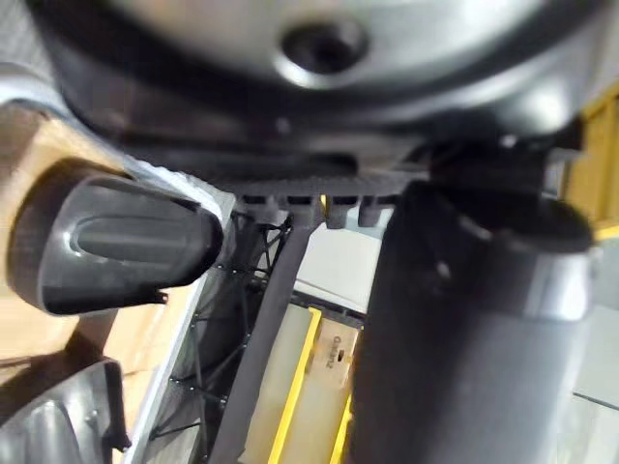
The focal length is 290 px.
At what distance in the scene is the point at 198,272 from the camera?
1.613 ft

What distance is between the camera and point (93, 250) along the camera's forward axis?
0.303 metres

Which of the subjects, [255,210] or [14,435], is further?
[14,435]

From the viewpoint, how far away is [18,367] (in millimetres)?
286

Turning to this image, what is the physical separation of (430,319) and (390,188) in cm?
3.4

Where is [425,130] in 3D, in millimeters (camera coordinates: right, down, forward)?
(16, -19, 46)

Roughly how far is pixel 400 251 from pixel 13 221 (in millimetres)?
338

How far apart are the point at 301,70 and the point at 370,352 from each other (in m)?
0.048

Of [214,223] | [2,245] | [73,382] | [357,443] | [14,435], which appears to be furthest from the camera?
[214,223]

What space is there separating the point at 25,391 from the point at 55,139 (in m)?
0.244

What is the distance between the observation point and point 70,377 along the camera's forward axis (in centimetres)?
31.0

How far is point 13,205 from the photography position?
0.240 meters

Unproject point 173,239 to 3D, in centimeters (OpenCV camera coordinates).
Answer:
(-21.5, -1.7, 41.3)

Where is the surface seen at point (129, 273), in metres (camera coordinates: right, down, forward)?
(-0.239, 0.026, 0.354)

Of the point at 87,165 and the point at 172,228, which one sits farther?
the point at 172,228

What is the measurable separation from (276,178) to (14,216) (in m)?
0.311

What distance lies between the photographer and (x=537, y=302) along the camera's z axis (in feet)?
0.129

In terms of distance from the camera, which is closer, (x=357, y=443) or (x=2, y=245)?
(x=357, y=443)

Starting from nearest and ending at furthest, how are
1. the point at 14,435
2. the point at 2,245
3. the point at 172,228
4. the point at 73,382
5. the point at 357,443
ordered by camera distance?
the point at 357,443 → the point at 2,245 → the point at 14,435 → the point at 73,382 → the point at 172,228

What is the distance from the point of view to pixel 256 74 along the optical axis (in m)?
0.041

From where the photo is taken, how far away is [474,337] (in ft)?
0.138

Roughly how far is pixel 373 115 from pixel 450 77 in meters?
0.011

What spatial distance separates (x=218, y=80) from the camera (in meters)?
0.042
